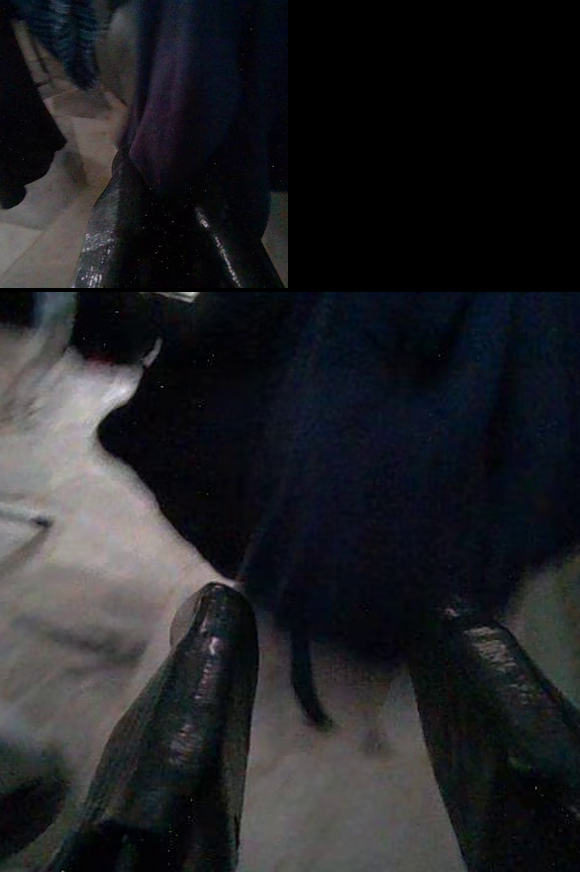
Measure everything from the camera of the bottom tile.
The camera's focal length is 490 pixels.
what depth is point column 165, row 690 at
Report lengths in centimetres. Number only. -> 7
depth from camera for point column 220, row 630
Report lengths in centimetres. Number only. -> 8
Could you tell me how far apart point column 122, row 567 and point column 91, row 685 really are? Report lengths in centimetres. Number only. -> 23
